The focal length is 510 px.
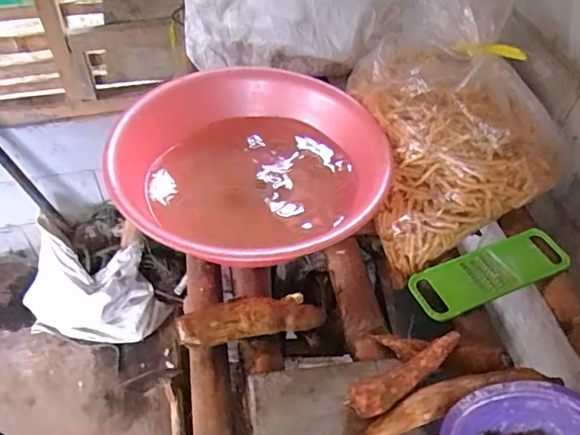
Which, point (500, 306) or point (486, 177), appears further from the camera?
point (500, 306)

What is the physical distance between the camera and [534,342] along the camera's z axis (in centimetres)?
103.2

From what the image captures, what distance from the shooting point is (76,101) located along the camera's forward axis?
1.415 metres

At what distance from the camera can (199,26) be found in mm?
1024

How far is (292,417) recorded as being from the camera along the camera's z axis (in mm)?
609

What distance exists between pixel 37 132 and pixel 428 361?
4.236ft

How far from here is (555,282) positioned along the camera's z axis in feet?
2.632

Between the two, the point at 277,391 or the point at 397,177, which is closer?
the point at 277,391

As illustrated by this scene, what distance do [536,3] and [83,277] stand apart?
1358 millimetres

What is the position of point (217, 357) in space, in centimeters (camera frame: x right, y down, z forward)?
(-9.3, 18.0, 65.4)

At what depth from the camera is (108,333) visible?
1.587m

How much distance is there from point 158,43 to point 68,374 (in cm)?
102.1

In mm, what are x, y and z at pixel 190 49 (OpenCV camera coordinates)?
(-205, -345, 1040)

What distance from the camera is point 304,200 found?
85.9cm

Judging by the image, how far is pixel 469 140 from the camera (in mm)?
727

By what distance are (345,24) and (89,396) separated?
49.09 inches

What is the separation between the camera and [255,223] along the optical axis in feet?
2.817

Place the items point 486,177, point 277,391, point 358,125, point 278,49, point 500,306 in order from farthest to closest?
point 500,306
point 278,49
point 358,125
point 486,177
point 277,391

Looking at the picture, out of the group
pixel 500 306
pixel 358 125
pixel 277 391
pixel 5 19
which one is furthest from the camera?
pixel 5 19

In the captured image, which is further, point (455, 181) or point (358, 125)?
point (358, 125)

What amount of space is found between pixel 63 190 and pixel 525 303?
134.7 centimetres

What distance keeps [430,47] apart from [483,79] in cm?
13.8

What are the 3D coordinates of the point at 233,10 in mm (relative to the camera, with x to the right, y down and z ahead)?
(-109, -395, 972)
